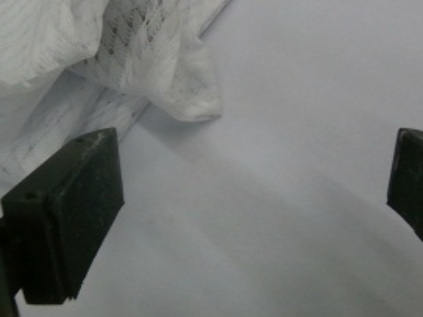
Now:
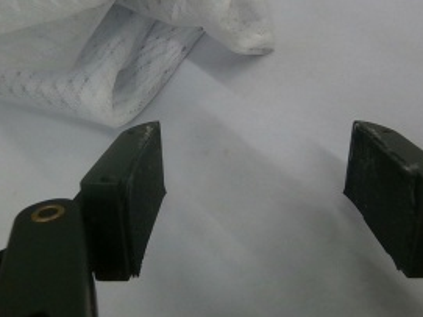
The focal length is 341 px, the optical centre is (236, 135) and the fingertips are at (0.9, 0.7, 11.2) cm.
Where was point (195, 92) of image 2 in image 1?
[144, 157]
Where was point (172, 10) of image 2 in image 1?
[120, 79]
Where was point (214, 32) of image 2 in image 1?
[159, 103]
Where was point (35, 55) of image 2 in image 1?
out of view
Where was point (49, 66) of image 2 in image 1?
out of view
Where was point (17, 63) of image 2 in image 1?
out of view
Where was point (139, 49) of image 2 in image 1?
[89, 114]
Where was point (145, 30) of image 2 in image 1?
[96, 95]
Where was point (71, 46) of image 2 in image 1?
[15, 116]
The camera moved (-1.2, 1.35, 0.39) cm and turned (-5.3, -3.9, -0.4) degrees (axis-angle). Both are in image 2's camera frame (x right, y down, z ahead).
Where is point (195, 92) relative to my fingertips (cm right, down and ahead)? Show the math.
In image 1: (144, 157)
Lens distortion: small
Without the rotation = (144, 157) rotated by (5.3, 3.9, 0.4) degrees = (169, 125)
Parallax in y = 125 - 92 = 33 px
Pixels from centre = 125 - 135 = -10 px
Depth = (focal length * move down - pixels from centre * move ahead) / parallax = (341 * 1.35 - (-10) * 0.39) / 33 = (460.35 - (-3.9)) / 33 = 464.25 / 33 = 14.1 cm
Right of the camera = (x - centre x) * depth / focal length = (195 - 236) * 14.1 / 341 = -1.7 cm
Down from the camera = (y - centre y) * depth / focal length = (92 - 135) * 14.1 / 341 = -1.8 cm
From the fingertips = (right, down, depth) - fingertips = (-1.7, -1.8, 14.1) - (0.9, 0.7, 11.2) = (-2.6, -2.5, 2.9) cm
Would the fingertips close on that exact spot? no
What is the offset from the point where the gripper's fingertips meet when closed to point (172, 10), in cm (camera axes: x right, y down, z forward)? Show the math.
In image 1: (120, 79)
Lens distortion: small
Without the rotation = (120, 79) rotated by (5.3, 3.9, 0.4) degrees = (144, 47)
Parallax in y = 47 - 10 = 37 px
Pixels from centre = 47 - 135 = -88 px
Depth = (focal length * move down - pixels from centre * move ahead) / parallax = (341 * 1.35 - (-88) * 0.39) / 37 = (460.35 - (-34.32)) / 37 = 494.67 / 37 = 13.4 cm
Right of the camera = (x - centre x) * depth / focal length = (172 - 236) * 13.4 / 341 = -2.5 cm
Down from the camera = (y - centre y) * depth / focal length = (10 - 135) * 13.4 / 341 = -4.9 cm
From the fingertips = (right, down, depth) - fingertips = (-2.5, -4.9, 13.4) - (0.9, 0.7, 11.2) = (-3.4, -5.6, 2.2) cm
Would the fingertips close on that exact spot? no
